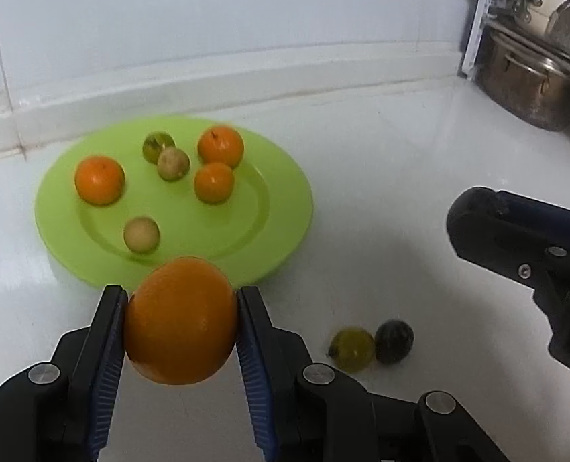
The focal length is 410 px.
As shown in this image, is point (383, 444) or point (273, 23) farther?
point (273, 23)

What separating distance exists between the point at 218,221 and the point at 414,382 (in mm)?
185

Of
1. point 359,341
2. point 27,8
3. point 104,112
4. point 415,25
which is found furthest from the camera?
point 415,25

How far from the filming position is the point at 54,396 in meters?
0.067

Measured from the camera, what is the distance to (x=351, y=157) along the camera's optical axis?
16.44 inches

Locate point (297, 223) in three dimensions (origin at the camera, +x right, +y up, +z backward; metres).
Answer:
(0.009, 0.005, -0.306)

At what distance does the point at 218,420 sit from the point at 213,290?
13.6 cm

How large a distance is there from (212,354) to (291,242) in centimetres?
19.2

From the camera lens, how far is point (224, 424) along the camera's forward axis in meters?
0.208

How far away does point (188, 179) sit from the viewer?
34.2 centimetres

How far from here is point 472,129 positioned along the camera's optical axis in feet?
1.719

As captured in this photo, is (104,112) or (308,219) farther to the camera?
(104,112)

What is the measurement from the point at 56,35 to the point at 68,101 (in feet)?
0.224

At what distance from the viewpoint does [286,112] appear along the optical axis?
0.467 metres

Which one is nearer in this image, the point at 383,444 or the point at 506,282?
the point at 383,444

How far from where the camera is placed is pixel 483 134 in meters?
0.519

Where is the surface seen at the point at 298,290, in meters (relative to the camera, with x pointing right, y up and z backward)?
(0.010, -0.041, -0.285)

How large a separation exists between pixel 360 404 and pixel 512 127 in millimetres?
626

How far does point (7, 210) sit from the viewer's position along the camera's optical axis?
0.940ft

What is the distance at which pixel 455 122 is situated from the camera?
53.0cm

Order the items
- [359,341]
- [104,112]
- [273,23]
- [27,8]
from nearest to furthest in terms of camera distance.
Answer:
[359,341] → [27,8] → [104,112] → [273,23]

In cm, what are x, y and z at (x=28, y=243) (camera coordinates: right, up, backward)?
(-19.1, -1.3, -26.7)

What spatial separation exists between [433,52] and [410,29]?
2.91 inches
